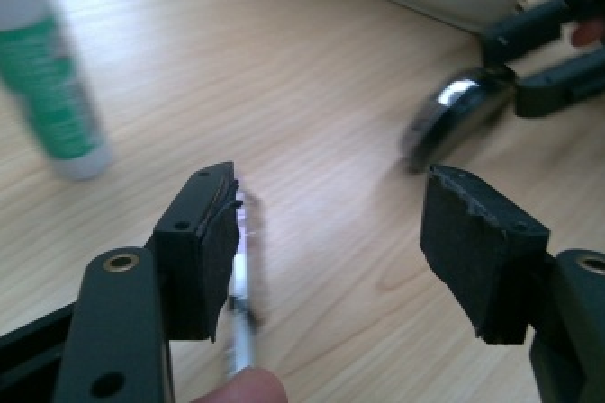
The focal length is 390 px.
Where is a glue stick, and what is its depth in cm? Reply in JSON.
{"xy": [0, 2], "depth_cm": 9.6}
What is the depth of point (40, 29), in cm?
10.8
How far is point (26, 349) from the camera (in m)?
0.064
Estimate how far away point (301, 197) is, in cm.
17.0
